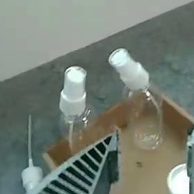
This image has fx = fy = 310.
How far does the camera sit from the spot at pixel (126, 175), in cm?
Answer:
35.1 centimeters
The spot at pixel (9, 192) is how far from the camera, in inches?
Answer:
14.5 inches
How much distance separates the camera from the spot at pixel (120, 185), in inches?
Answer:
13.6 inches
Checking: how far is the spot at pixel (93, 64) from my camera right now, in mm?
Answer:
489 millimeters
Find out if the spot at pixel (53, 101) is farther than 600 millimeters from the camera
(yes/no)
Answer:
No
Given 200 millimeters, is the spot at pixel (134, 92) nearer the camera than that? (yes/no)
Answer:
No
